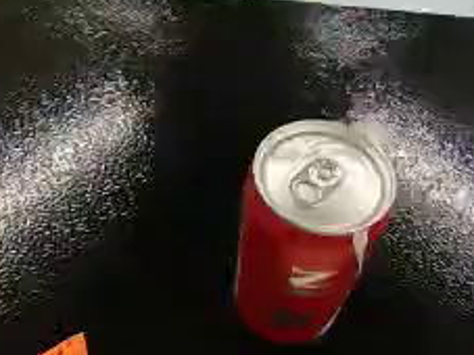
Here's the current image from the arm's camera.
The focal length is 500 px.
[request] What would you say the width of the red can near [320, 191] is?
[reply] approximately 2.0 in
